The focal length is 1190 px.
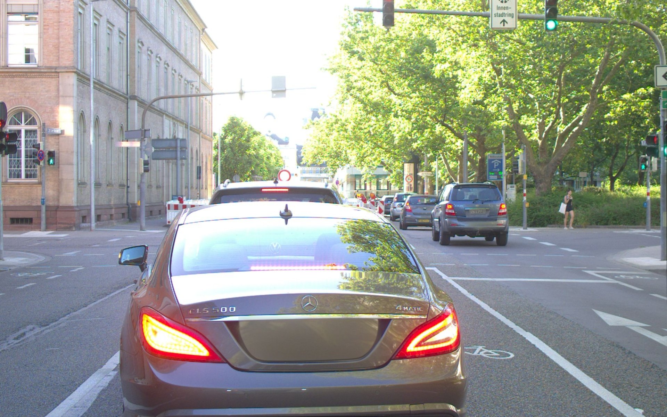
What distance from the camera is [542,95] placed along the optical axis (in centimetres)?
5354

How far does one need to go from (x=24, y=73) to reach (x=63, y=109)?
1978mm

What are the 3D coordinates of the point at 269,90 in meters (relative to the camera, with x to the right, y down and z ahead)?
(-2.48, -4.55, 47.87)

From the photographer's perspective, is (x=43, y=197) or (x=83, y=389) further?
(x=43, y=197)

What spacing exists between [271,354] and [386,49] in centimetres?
6578

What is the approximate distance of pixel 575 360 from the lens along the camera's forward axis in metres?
11.0

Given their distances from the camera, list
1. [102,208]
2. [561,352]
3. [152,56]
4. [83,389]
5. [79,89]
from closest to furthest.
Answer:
[83,389] < [561,352] < [79,89] < [102,208] < [152,56]

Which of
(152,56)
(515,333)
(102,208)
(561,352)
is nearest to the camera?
(561,352)

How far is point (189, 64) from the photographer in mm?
73570

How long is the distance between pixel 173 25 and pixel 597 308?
53361 millimetres

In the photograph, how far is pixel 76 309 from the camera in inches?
619

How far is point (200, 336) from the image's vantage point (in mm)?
5640

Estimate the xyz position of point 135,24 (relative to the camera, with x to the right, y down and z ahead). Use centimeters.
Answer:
(-917, -838, 5579)

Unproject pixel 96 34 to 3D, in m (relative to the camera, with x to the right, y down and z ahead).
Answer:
(-9.24, -6.65, 46.87)

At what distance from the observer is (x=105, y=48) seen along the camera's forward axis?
48.5 meters

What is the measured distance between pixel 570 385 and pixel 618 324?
15.9 feet

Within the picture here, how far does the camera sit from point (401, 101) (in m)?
72.4

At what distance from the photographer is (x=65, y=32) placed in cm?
4431

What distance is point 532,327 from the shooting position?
13.6 meters

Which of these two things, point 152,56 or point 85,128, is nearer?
point 85,128

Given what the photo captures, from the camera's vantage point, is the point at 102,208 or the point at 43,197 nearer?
the point at 43,197

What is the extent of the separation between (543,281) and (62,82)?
28.0m

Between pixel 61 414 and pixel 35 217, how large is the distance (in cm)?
3754
